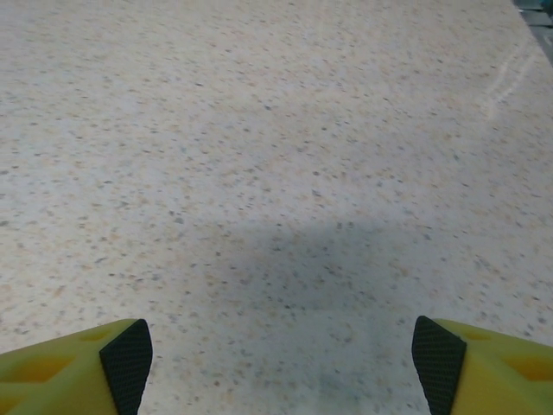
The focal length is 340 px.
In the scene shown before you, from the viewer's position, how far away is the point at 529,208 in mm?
215

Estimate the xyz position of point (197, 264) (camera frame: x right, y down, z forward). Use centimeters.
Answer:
(-4.4, 2.9, 18.6)

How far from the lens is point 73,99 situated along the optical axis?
24.4cm

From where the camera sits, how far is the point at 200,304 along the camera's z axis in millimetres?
176

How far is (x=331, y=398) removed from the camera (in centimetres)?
15.7

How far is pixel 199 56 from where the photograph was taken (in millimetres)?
274

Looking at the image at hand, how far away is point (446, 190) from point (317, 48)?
16.0 centimetres

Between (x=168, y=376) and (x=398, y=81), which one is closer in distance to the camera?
(x=168, y=376)

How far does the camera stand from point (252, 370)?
0.529 ft

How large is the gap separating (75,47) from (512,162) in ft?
1.14

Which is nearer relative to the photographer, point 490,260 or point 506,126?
point 490,260

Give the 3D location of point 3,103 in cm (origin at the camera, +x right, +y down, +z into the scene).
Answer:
(-19.6, -7.7, 23.9)

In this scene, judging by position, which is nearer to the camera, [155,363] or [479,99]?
[155,363]

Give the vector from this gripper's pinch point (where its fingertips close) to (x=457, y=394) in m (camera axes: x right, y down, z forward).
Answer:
(0.038, 0.005, -0.020)

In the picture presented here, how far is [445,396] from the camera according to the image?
78 millimetres

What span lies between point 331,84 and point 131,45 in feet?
0.55

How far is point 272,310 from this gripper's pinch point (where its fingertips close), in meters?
0.09

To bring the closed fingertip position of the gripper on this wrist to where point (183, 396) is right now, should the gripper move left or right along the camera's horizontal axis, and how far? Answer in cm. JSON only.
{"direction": "left", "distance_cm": 4.5}

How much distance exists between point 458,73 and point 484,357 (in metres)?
0.28

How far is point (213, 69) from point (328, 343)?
0.22 meters

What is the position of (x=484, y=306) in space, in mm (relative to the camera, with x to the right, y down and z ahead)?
(112, 52, 182)

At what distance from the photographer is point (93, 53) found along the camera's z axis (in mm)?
271

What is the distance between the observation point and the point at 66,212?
0.652 ft

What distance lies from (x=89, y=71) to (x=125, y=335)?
251 mm

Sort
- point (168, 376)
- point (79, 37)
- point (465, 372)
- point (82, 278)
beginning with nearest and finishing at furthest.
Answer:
point (465, 372) → point (168, 376) → point (82, 278) → point (79, 37)

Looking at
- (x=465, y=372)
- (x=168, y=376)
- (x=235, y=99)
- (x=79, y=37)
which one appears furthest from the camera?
(x=79, y=37)

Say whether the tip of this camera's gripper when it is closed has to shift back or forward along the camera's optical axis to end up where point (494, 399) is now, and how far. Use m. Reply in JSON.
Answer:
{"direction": "back", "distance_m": 0.032}
